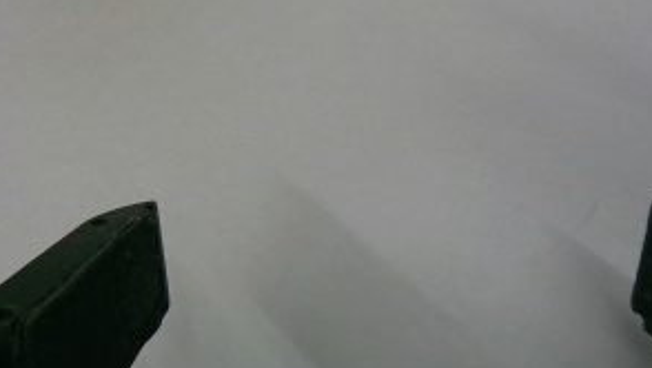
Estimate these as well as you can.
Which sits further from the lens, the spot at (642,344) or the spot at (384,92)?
The spot at (384,92).
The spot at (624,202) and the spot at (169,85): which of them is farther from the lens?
The spot at (169,85).
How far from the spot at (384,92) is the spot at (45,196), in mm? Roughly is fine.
About 106 millimetres.
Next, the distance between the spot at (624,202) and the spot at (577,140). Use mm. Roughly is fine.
About 19 millimetres.
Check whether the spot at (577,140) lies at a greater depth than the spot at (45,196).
No.
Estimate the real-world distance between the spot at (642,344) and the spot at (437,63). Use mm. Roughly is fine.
About 89 millimetres.
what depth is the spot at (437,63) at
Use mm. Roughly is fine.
About 141 millimetres.
